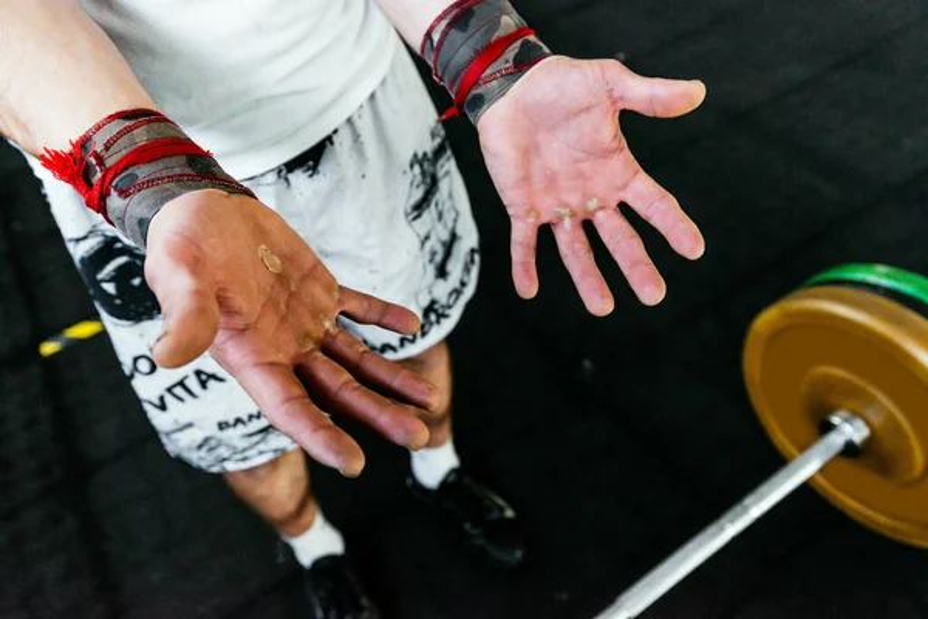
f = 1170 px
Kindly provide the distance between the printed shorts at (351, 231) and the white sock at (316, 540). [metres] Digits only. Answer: 0.58
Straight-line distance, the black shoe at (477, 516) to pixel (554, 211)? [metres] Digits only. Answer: 0.66
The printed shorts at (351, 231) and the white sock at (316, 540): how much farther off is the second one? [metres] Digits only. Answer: 0.35
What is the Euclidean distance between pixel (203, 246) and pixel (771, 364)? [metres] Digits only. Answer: 0.93
